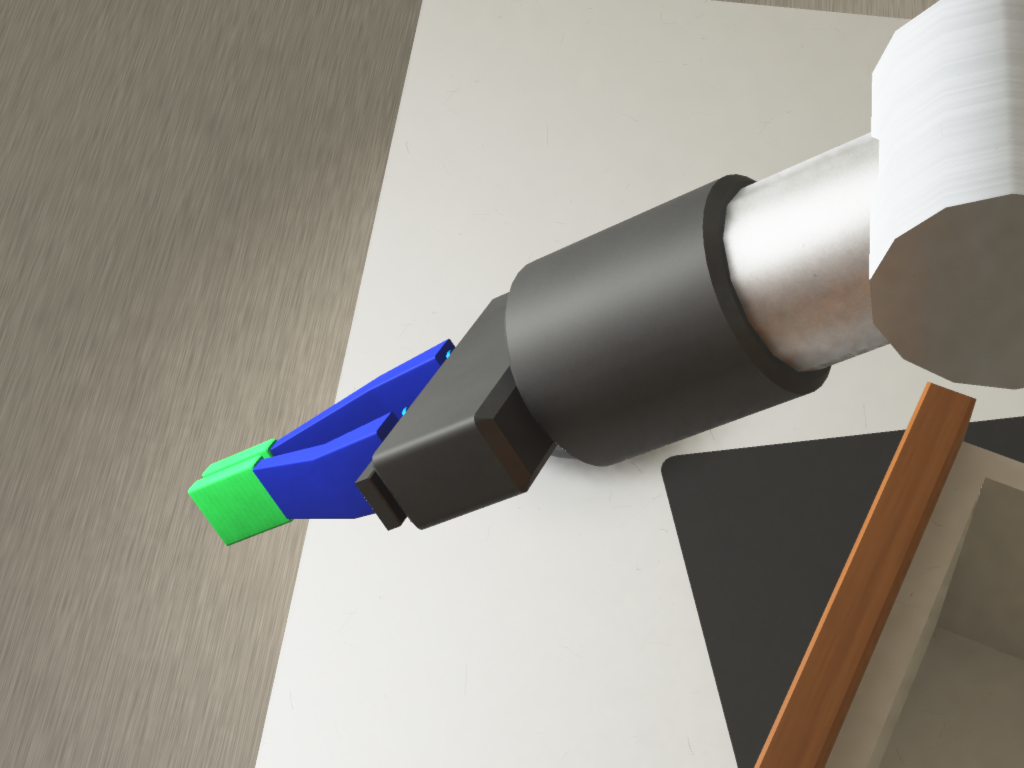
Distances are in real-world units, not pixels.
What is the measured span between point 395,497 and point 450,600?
16.38 inches

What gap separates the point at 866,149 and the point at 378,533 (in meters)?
0.540

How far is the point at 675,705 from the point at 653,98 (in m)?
0.416

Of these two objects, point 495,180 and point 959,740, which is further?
point 495,180

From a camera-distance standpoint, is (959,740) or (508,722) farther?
(508,722)

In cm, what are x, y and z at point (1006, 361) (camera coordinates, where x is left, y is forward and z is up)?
(-12.5, 53.1, 0.6)

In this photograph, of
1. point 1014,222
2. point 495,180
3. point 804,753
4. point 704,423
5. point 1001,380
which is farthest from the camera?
point 495,180

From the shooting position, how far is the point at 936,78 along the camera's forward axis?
524mm

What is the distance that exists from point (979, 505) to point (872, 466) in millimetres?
579

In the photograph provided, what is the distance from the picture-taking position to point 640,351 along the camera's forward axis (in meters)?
0.568

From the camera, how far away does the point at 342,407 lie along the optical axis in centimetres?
67.7

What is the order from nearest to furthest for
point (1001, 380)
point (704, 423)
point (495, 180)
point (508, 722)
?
1. point (1001, 380)
2. point (704, 423)
3. point (508, 722)
4. point (495, 180)

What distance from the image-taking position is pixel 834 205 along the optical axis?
1.766 ft

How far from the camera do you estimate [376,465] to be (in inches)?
23.67

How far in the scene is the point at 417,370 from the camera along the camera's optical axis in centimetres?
66.2

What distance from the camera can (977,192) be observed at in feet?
1.614

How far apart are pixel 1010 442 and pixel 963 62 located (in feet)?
1.944

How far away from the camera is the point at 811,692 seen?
0.435m

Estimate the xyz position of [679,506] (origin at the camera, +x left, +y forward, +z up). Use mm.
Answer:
(-84, 1054, -62)

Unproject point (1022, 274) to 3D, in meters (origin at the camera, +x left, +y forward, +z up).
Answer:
(-0.123, 0.507, 0.026)

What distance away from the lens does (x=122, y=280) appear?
221.8 centimetres

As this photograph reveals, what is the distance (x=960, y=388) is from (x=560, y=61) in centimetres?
32.6

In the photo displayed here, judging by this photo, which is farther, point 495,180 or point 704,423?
point 495,180
